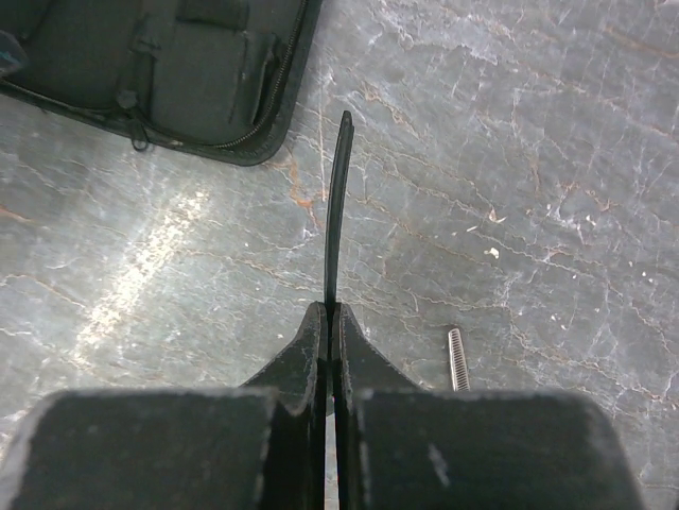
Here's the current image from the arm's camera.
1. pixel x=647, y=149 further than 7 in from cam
Yes.
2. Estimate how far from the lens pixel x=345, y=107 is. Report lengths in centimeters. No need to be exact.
The camera is 27 cm from pixel x=345, y=107.
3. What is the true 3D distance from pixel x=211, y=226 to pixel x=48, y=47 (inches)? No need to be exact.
My estimate is 6 in.
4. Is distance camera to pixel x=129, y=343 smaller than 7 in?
No.
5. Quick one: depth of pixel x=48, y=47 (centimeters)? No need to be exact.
Roughly 25 cm from the viewpoint.
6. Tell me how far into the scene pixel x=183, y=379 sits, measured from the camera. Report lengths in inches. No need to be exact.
It's roughly 10 in from the lens.
